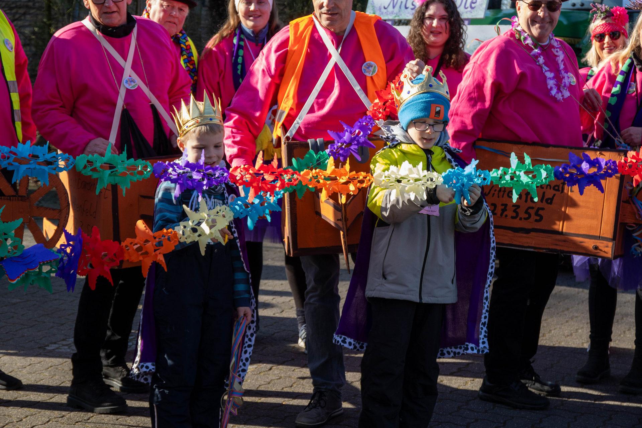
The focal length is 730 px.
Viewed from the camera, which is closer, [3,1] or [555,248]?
[555,248]

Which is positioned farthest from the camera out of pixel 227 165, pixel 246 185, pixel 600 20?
pixel 600 20

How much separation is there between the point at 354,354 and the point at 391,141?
2.02m

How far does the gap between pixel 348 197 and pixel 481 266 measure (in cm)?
69

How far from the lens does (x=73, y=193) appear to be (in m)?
3.60

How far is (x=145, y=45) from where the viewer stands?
3.97 m

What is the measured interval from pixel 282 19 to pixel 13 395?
27.3ft

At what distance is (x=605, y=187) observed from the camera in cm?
365

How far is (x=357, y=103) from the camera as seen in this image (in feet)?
12.4

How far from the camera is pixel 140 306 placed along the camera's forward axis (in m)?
6.10

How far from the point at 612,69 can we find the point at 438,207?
2.14 metres

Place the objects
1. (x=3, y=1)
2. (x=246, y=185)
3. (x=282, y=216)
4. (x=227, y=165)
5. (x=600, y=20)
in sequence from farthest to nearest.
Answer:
1. (x=3, y=1)
2. (x=600, y=20)
3. (x=227, y=165)
4. (x=282, y=216)
5. (x=246, y=185)

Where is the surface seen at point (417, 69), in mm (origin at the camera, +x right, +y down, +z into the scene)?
(440, -662, 3348)

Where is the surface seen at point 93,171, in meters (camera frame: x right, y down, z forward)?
(-0.91, -0.17, 2.93)

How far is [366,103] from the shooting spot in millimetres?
3719

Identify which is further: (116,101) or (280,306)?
(280,306)

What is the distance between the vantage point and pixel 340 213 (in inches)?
135

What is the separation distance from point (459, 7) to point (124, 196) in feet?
19.8

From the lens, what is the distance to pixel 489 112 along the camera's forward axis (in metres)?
3.91

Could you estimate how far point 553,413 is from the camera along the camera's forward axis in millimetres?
3965

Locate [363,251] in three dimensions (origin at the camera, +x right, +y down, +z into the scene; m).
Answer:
(0.19, 0.17, 3.34)

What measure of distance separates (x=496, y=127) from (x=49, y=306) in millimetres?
3916

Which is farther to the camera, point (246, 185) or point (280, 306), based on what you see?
point (280, 306)
